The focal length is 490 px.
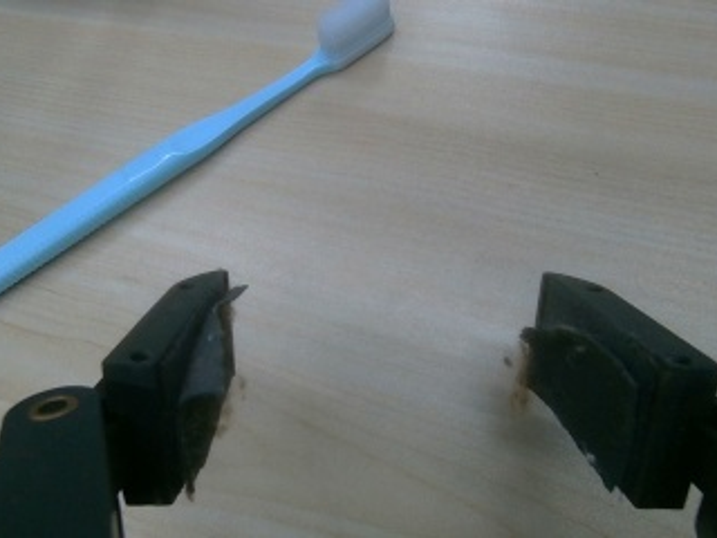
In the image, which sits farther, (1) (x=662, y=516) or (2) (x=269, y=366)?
(2) (x=269, y=366)

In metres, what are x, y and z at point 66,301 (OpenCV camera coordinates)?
(-0.096, 0.011, 0.155)

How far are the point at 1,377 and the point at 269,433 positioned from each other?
0.302 ft

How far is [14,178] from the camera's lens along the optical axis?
179 mm

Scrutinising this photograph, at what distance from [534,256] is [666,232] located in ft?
0.114

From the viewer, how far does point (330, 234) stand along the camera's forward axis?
149 millimetres

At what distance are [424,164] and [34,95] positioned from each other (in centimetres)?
16.5

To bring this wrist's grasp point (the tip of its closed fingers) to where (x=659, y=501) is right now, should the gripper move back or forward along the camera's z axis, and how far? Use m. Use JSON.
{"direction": "back", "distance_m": 0.043}

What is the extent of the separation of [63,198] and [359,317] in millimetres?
119

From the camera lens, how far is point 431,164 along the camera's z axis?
15.3cm

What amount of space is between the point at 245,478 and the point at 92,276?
0.276ft

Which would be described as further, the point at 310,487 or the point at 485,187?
the point at 485,187

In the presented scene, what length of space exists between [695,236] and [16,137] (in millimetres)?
236

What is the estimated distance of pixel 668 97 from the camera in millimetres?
149

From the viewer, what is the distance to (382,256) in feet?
0.471

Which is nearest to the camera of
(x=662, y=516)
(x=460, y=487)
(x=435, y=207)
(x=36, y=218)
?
(x=662, y=516)

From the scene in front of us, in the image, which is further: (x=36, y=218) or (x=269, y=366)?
(x=36, y=218)

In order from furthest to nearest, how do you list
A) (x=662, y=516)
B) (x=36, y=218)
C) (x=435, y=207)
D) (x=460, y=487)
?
(x=36, y=218) > (x=435, y=207) > (x=460, y=487) > (x=662, y=516)

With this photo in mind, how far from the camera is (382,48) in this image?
0.174m

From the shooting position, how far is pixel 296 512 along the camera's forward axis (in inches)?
4.78

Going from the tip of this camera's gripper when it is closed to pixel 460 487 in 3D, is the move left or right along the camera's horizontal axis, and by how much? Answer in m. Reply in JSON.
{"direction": "right", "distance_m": 0.021}

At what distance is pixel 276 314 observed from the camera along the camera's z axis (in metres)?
0.142

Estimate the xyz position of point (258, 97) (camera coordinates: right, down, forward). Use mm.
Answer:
(-35, -60, 169)

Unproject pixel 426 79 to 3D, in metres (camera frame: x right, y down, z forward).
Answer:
(0.023, -0.064, 0.165)

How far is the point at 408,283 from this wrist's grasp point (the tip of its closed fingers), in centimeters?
2.9

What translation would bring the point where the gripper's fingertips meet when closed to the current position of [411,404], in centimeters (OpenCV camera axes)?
(1.0, 2.9, 1.4)

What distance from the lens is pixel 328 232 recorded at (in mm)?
149
